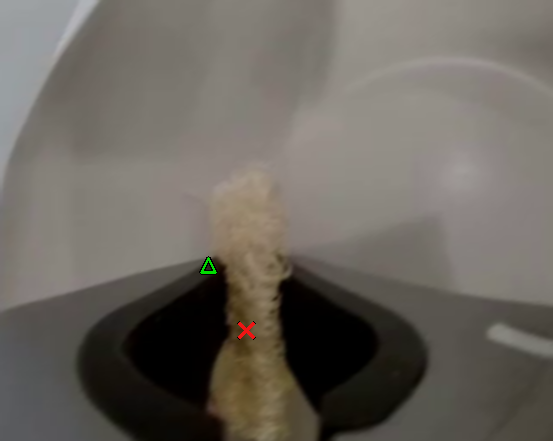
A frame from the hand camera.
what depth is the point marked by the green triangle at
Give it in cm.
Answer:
About 7.8 cm
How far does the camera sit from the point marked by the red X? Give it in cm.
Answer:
About 8.2 cm
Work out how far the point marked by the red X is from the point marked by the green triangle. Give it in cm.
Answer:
About 2.4 cm
